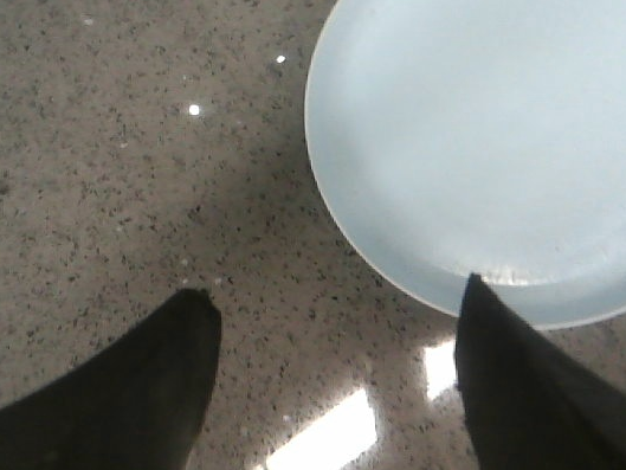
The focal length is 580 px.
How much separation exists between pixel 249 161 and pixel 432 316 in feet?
0.356

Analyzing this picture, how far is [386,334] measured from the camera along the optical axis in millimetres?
258

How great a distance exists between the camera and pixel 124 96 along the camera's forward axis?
27.6cm

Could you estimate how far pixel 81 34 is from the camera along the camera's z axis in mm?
280

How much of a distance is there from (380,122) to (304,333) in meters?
0.100

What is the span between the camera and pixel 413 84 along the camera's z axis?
0.254 m

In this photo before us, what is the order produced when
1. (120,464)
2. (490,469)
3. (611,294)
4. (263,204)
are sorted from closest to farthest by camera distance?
1. (120,464)
2. (490,469)
3. (611,294)
4. (263,204)

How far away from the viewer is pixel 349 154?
253 mm

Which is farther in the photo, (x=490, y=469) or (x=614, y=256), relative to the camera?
(x=614, y=256)

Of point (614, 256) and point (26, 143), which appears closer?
point (614, 256)

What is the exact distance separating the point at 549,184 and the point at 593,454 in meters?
0.195

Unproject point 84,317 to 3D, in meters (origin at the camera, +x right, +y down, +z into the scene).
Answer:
(-0.104, 0.037, 0.275)

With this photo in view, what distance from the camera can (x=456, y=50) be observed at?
253 millimetres

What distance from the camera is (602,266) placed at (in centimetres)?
24.2

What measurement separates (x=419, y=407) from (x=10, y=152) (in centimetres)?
22.3

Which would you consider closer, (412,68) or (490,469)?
(490,469)

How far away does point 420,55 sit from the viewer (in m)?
0.254

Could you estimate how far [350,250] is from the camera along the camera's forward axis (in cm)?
26.1

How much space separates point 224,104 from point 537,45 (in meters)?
0.144

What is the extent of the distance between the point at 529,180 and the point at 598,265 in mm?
45

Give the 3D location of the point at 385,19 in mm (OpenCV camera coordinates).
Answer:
(32, -96, 253)

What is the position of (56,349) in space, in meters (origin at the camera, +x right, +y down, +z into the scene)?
(-0.117, 0.052, 0.276)

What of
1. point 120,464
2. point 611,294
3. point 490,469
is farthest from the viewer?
point 611,294
